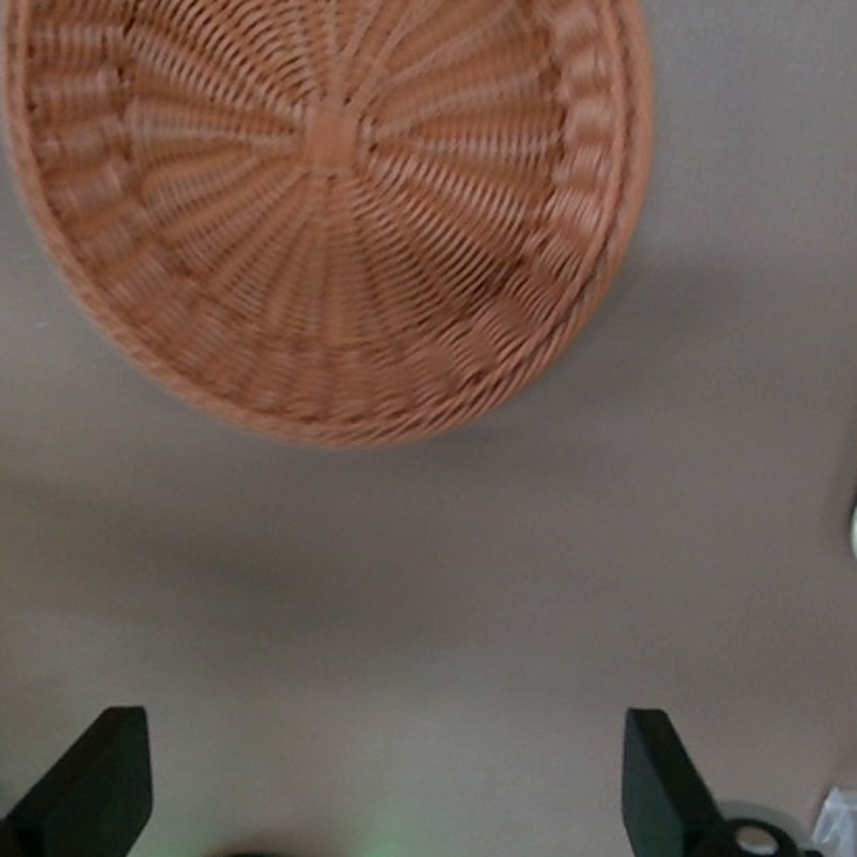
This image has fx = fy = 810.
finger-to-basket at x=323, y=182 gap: 12.5 inches.
